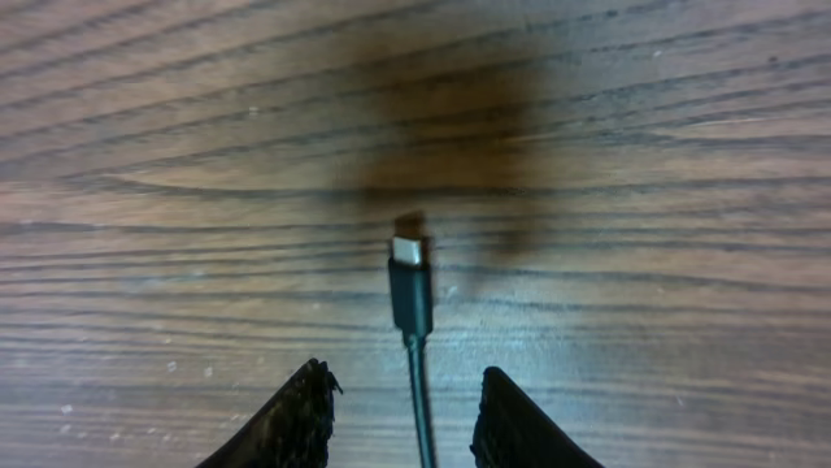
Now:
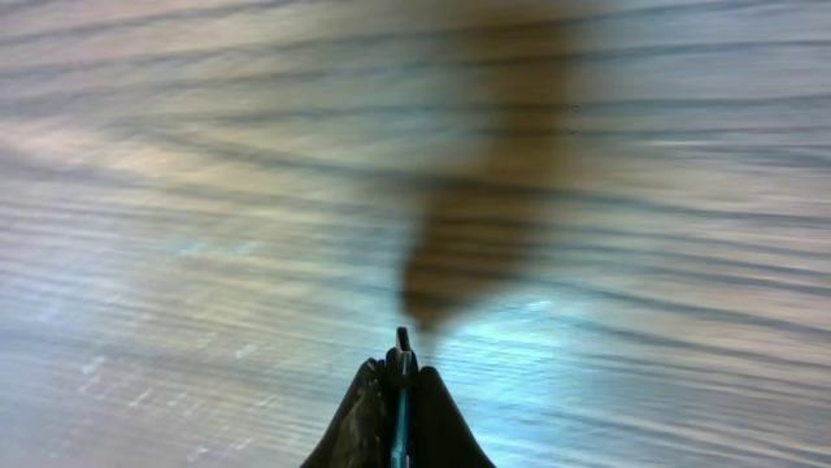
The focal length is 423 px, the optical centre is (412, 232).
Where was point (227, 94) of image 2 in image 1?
[167, 139]
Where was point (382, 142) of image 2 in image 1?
[303, 165]
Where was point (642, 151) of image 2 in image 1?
[516, 147]
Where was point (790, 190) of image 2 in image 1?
[639, 165]
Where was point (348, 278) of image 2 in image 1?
[294, 288]
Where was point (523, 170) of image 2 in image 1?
[424, 175]
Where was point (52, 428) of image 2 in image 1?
out of view
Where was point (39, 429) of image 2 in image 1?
out of view
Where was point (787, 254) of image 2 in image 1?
[650, 218]
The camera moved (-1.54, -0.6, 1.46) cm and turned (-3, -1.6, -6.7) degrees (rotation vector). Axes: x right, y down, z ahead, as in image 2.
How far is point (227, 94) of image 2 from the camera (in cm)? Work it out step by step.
Match in image 1: (167, 139)
Lens distortion: small
Without the rotation = (167, 139) rotated by (3, 1.6, 6.7) degrees = (193, 90)
Parallax in x = 193 − 227 = -34 px
Pixels from centre = 193 − 412 = -219 px
Depth = (focal length × move right − pixels from centre × move ahead) / parallax = (423 × (-1.54) − (-219) × 1.46) / (-34) = (-651.42 − (-319.74)) / (-34) = -331.68 / (-34) = 9.8 cm
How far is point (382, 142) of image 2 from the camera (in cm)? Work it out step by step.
Match in image 1: (303, 165)
Lens distortion: small
Without the rotation = (303, 165) rotated by (3, 1.6, 6.7) degrees = (324, 131)
Parallax in x = 324 − 382 = -58 px
Pixels from centre = 324 − 412 = -88 px
Depth = (focal length × move right − pixels from centre × move ahead) / parallax = (423 × (-1.54) − (-88) × 1.46) / (-58) = (-651.42 − (-128.48)) / (-58) = -522.94 / (-58) = 9.0 cm
